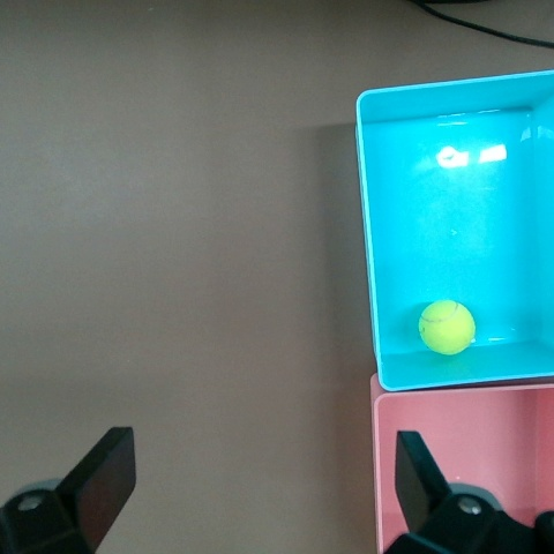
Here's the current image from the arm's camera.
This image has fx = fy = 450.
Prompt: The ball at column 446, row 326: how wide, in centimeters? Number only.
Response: 6.8

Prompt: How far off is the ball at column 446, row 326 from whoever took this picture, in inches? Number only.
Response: 21.5

